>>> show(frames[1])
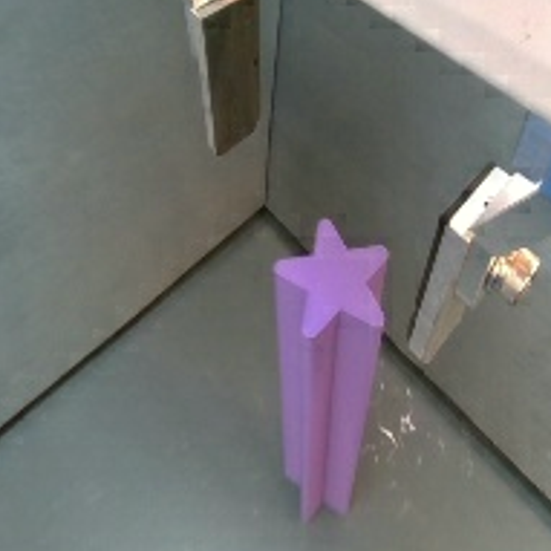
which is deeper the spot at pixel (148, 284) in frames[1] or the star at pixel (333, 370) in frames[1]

The spot at pixel (148, 284) in frames[1]

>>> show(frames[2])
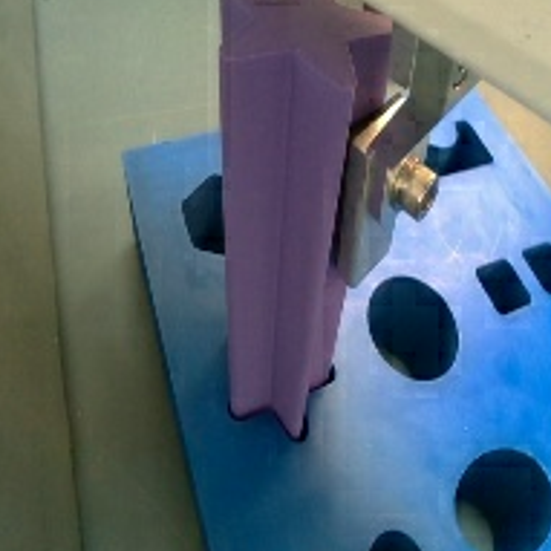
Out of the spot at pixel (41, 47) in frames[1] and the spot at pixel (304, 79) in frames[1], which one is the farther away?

The spot at pixel (304, 79) in frames[1]

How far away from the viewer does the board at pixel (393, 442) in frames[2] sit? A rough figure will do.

About 7 inches

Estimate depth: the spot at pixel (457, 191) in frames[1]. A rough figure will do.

About 12 inches

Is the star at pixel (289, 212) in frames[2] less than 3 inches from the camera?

No

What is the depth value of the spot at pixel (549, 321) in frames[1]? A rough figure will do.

About 10 inches

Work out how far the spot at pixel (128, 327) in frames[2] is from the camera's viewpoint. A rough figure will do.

About 10 inches

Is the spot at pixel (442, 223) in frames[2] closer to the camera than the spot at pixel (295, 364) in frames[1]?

No

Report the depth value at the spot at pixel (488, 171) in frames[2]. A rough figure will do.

About 10 inches

